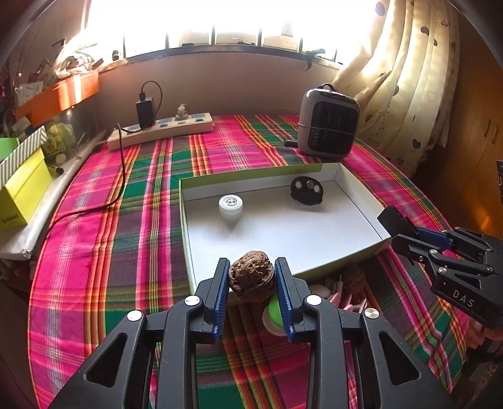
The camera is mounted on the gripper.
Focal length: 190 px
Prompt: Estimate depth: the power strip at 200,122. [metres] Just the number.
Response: 0.384

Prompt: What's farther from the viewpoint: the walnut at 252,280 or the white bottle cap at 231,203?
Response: white bottle cap

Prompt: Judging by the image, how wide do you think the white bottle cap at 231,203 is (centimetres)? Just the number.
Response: 2.5

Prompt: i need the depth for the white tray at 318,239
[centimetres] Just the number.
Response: 21.3

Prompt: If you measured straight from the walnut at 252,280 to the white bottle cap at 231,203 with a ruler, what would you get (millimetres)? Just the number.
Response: 128

